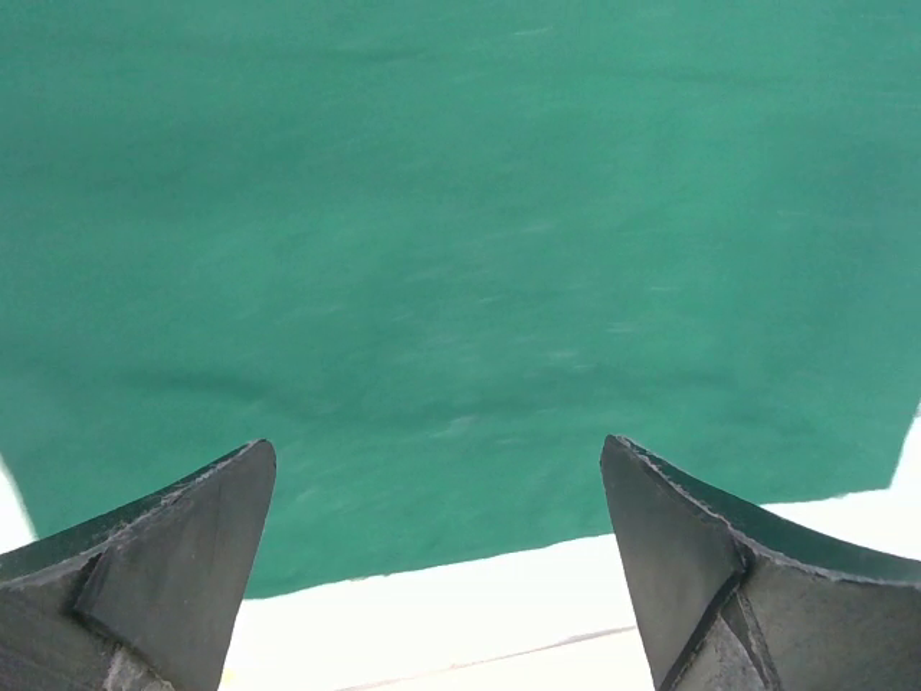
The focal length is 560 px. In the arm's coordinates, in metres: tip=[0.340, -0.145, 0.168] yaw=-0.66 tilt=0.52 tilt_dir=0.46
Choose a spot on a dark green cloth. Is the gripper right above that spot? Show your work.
Dark green cloth: pixel (429, 245)
Spot straight below the gripper: (377, 289)
Offset right in the image ~ 0.028 m
Offset up in the image ~ 0.021 m
Image right, in the arm's axes = (cos(yaw), sin(yaw)) = (cos(-0.66), sin(-0.66)) = (0.790, -0.613)
Image up, in the arm's axes = (-sin(yaw), cos(yaw)) = (0.613, 0.790)
Move = offset right * image right + offset up * image up = 0.028 * (0.790, -0.613) + 0.021 * (0.613, 0.790) = (0.035, -0.001) m
Target = tip + move = (0.340, -0.145) + (0.035, -0.001) = (0.375, -0.146) m
Distance to move = sqrt(0.035**2 + (-0.001)**2) = 0.035 m
Lined up (within 0.02 m)? 0.035 >= 0.02, so no
